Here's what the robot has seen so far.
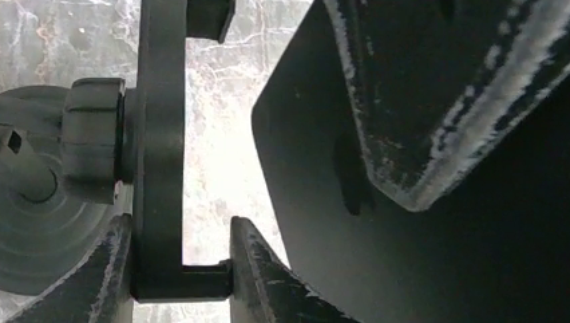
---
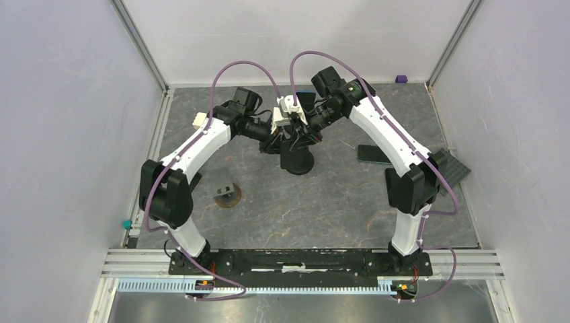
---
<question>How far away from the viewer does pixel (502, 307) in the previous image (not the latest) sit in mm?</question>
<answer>82</answer>
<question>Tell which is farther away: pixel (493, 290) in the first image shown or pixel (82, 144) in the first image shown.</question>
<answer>pixel (82, 144) in the first image shown</answer>
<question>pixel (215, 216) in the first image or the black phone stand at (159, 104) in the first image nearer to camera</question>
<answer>black phone stand at (159, 104) in the first image</answer>
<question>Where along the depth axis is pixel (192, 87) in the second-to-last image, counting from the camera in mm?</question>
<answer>334</answer>
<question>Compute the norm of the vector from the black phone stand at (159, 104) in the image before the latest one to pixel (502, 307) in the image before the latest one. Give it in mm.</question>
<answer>82</answer>
